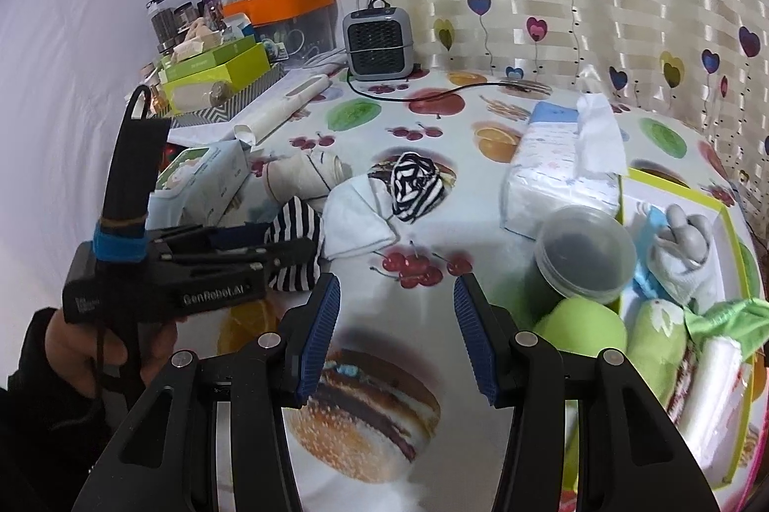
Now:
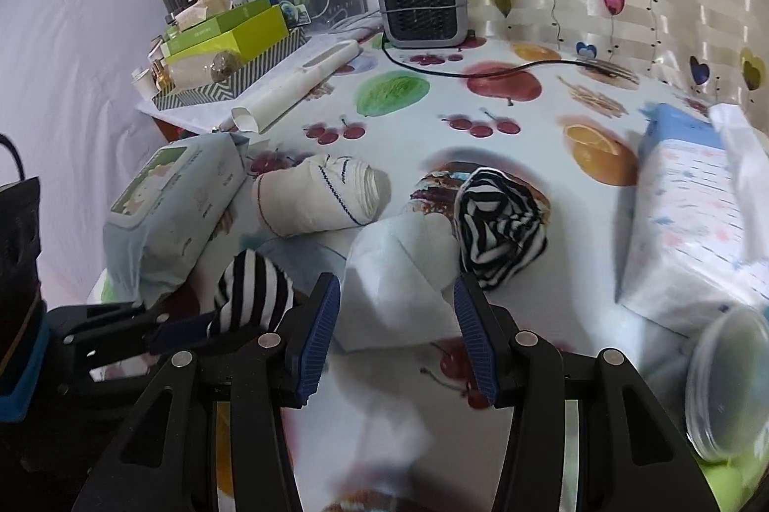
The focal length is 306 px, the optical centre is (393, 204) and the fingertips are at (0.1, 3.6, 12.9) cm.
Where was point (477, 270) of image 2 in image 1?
[401, 206]
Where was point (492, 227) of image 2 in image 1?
[409, 183]
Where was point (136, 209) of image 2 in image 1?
[174, 186]
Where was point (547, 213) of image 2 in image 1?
[453, 180]
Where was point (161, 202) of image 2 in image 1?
[195, 181]
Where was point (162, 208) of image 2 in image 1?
[196, 184]
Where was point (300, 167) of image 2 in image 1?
[294, 157]
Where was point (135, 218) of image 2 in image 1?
[174, 191]
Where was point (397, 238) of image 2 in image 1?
[354, 188]
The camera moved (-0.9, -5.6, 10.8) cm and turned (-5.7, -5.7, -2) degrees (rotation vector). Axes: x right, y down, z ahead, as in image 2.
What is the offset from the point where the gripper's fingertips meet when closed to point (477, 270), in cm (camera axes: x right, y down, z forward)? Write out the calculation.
Match in image 1: (401, 206)
Lens distortion: small
Without the rotation = (401, 206) rotated by (5.7, 5.7, 2) degrees = (432, 176)
Parallax in y = 176 - 270 = -94 px
Pixels from centre = 176 - 204 = -28 px
Depth = (focal length · move down - pixels from centre · move ahead) / parallax = (306 · (-5.6) - (-28) · 10.8) / (-94) = (-1713.6 - (-302.4)) / (-94) = -1411.2 / (-94) = 15.0 cm
Right of the camera ≈ 4.3 cm
Down from the camera ≈ 3.4 cm
From the fingertips = (right, down, depth) - fingertips = (4.3, 3.4, 15.0) - (0.1, 3.6, 12.9) = (4.2, -0.2, 2.1) cm
Between the fingers? no
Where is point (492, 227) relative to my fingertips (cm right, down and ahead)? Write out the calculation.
Match in image 1: (409, 183)
Lens distortion: small
Without the rotation = (409, 183) rotated by (5.7, 5.7, 2) degrees = (441, 153)
Parallax in y = 153 - 227 = -74 px
Pixels from centre = 153 - 204 = -51 px
Depth = (focal length · move down - pixels from centre · move ahead) / parallax = (306 · (-5.6) - (-51) · 10.8) / (-74) = (-1713.6 - (-550.8)) / (-74) = -1162.8 / (-74) = 15.7 cm
Right of the camera ≈ 5.3 cm
Down from the camera ≈ 1.2 cm
From the fingertips = (right, down, depth) - fingertips = (5.3, 1.2, 15.7) - (0.1, 3.6, 12.9) = (5.2, -2.4, 2.8) cm
Between the fingers? no
